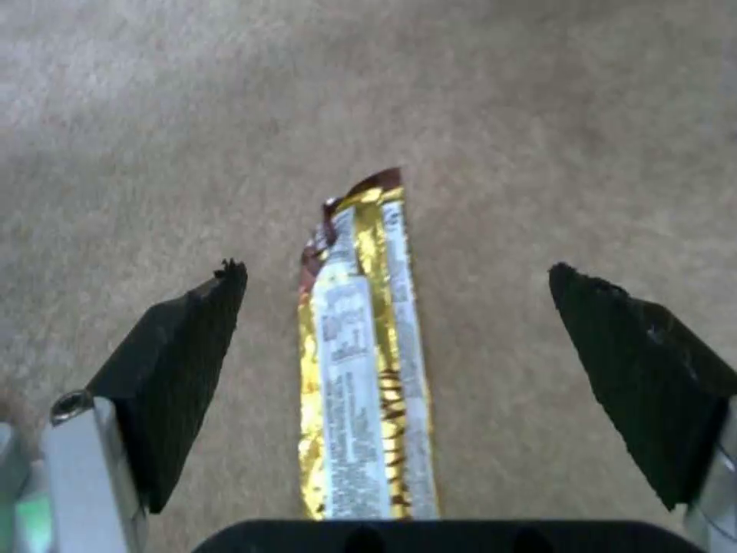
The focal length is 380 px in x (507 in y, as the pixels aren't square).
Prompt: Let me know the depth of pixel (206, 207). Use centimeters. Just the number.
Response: 24.9

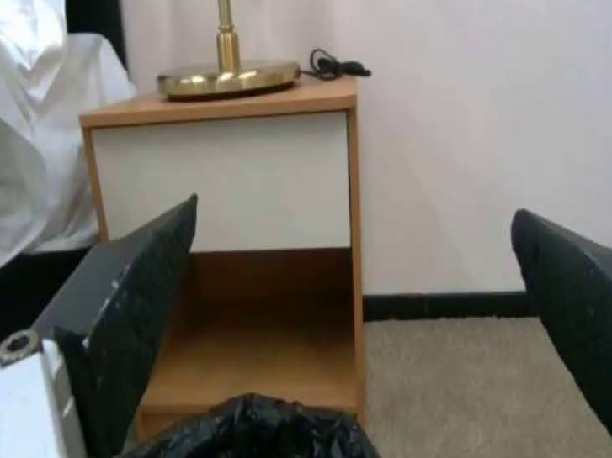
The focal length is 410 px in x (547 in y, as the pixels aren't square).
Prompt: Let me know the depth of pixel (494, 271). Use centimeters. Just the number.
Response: 92.1

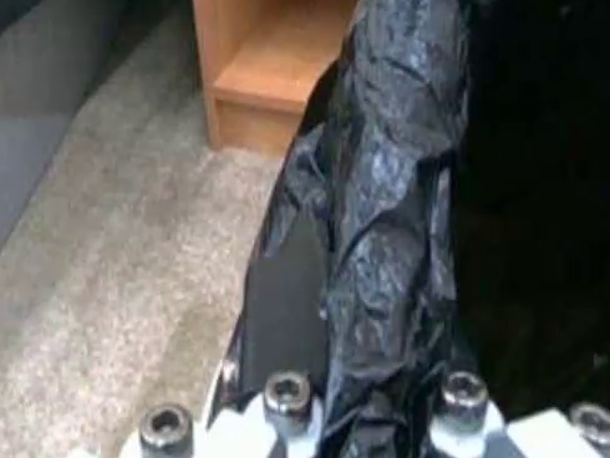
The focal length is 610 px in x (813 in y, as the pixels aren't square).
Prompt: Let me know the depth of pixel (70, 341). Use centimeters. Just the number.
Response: 56.5

